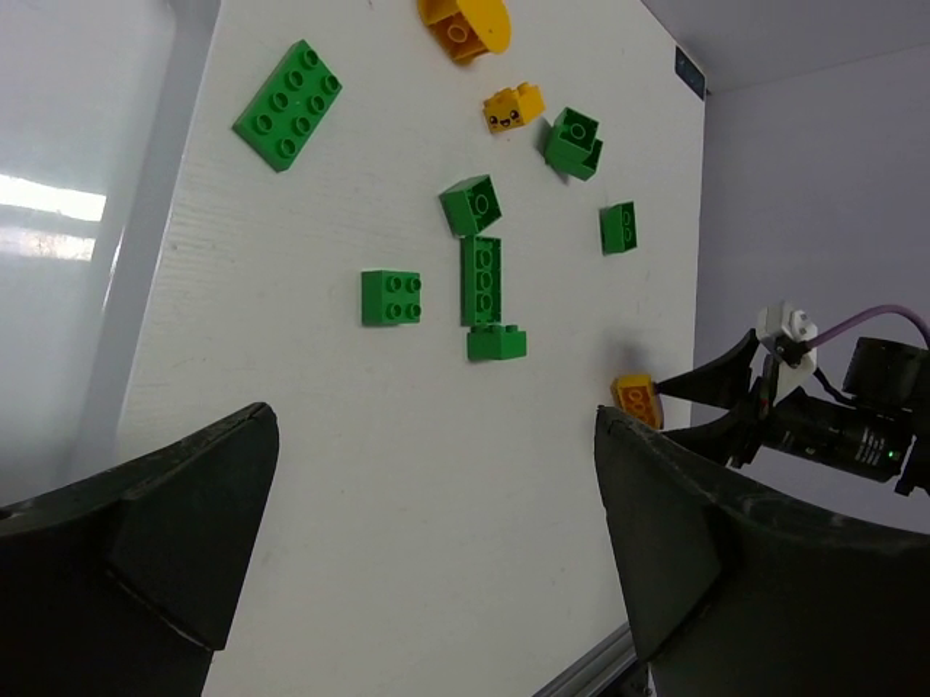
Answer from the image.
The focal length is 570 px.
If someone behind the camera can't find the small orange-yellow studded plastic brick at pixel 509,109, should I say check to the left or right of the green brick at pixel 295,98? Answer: right
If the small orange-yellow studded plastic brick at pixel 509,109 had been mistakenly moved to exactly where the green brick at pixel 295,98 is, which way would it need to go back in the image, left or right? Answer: right
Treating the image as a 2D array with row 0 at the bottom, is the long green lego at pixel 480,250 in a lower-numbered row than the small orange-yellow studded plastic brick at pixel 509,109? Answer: yes
